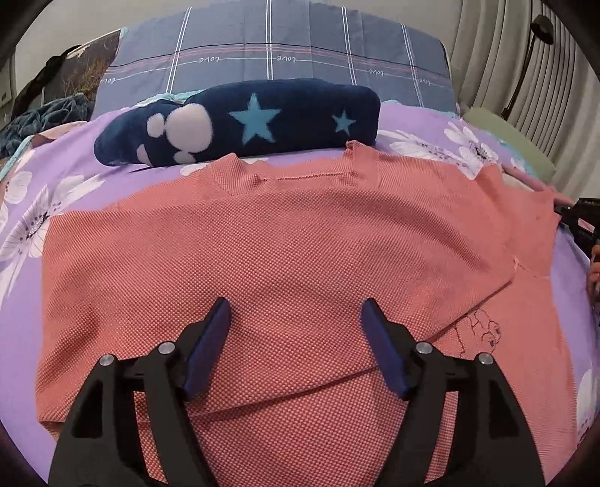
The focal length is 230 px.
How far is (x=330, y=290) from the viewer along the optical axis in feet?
0.387

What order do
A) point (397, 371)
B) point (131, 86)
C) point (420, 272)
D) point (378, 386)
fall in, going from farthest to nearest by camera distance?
point (131, 86) > point (420, 272) > point (378, 386) > point (397, 371)

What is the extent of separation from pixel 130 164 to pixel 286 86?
22.8 centimetres

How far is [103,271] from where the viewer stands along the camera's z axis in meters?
0.101

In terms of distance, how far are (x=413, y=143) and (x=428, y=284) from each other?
249 mm

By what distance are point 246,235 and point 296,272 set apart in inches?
1.45

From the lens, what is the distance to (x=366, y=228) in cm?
14.7

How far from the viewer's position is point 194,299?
4.16 inches

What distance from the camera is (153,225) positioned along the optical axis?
0.129m

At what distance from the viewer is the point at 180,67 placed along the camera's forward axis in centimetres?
49.0

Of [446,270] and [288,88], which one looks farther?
[288,88]

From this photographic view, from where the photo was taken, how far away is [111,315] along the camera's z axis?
8.9cm

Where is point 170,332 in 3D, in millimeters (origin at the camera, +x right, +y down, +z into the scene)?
(-62, 43, 94)

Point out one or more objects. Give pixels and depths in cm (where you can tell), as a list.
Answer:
- salmon-pink knit shirt [284, 255]: 12.8 cm
- purple flowered bedspread [52, 209]
- grey-blue plaid quilt [284, 49]: 57.1 cm

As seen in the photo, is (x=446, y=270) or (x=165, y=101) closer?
(x=446, y=270)

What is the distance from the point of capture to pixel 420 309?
11.5cm

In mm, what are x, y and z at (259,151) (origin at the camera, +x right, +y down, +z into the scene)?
(-42, -103, 240)

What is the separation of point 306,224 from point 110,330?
13.2cm
